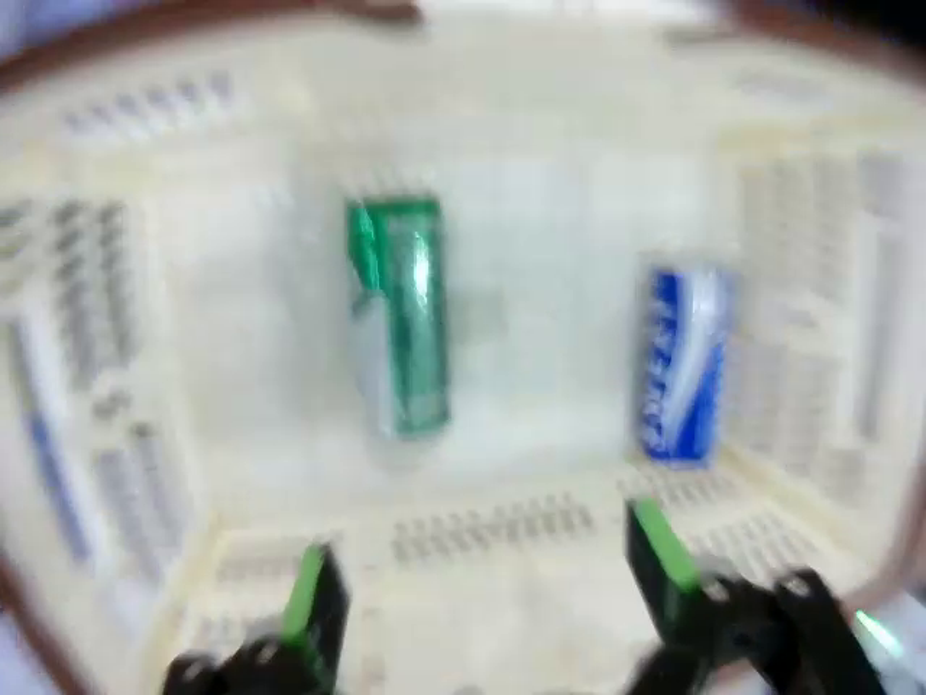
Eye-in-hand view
If the blue can located at (680, 362) drifted to the left in the image and the green can located at (397, 317) didn't move, would the two get closer horizontally?
Options: no | yes
yes
After a horizontal flip of the picture, which one should I tell a viewer is the leftmost, the blue can located at (680, 362) or the green can located at (397, 317)?
Options: the green can | the blue can
the blue can
If you were aiming the camera, would you swing it right or left to put the basket located at (132, 333) dead centre?
Options: right | left
left
Suppose the basket located at (132, 333) gets bumped rightward in the photo. Does that move it toward the centre?
Options: yes | no
yes
